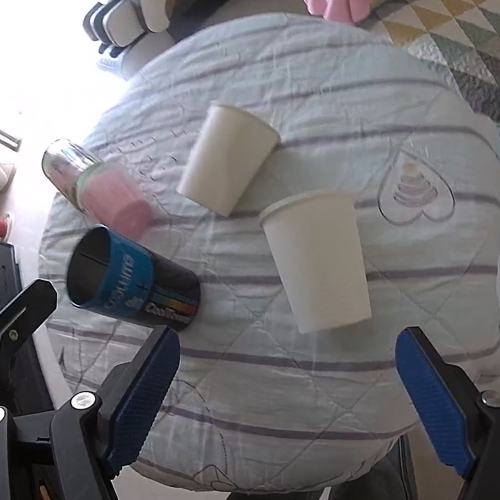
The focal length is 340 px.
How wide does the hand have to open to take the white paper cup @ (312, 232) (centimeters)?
I'd say 5.9 centimeters.
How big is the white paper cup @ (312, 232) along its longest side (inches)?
3.5 inches end to end.
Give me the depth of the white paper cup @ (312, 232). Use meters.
It's roughly 0.224 meters from the lens.
